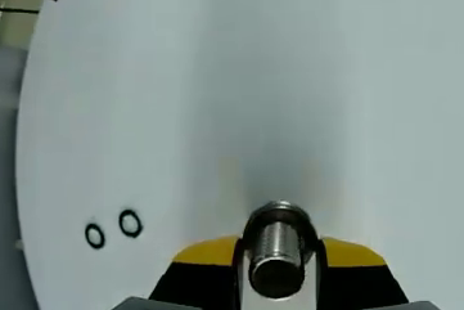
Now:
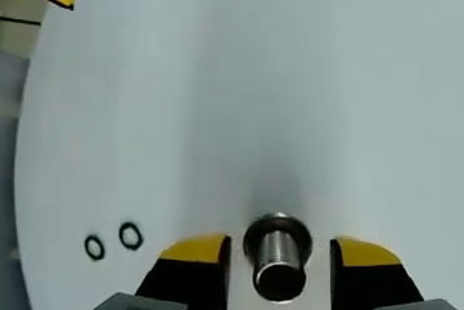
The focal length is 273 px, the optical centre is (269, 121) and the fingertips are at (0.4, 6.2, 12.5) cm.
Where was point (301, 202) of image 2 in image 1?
[305, 193]
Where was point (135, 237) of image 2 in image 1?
[134, 225]
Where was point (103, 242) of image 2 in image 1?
[103, 230]
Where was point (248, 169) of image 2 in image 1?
[249, 155]
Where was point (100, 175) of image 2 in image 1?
[99, 162]
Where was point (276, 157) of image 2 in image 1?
[279, 143]
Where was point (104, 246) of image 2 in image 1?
[104, 234]
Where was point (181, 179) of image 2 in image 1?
[180, 165]
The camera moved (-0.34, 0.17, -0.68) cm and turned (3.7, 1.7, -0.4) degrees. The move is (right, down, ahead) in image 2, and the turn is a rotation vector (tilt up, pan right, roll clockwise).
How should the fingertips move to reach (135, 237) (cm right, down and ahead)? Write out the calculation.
Match in image 1: (134, 225)
Lens distortion: too large to triangulate
Depth by eye ≈ 14.8 cm
Right of the camera ≈ -8.6 cm
Down from the camera ≈ 7.4 cm
Offset = (right, down, depth) - fingertips = (-8.6, 7.4, 14.8) - (0.4, 6.2, 12.5) = (-9.0, 1.2, 2.3) cm
Would the fingertips close on that exact spot? no
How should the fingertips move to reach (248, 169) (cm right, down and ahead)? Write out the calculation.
Match in image 1: (249, 155)
Lens distortion: small
Without the rotation = (249, 155) rotated by (-3.7, -1.7, 0.4) degrees = (240, 173)
Disparity in x = 240 - 248 = -8 px, too small to triangulate
Depth by eye ≈ 15.7 cm
Right of the camera = (x - centre x) × depth / focal length = (248 - 269) × 15.7 / 273 = -1.2 cm
Down from the camera = (y - centre y) × depth / focal length = (169 - 121) × 15.7 / 273 = 2.8 cm
Offset = (right, down, depth) - fingertips = (-1.2, 2.8, 15.7) - (0.4, 6.2, 12.5) = (-1.6, -3.4, 3.2) cm
Would the fingertips close on that exact spot? no
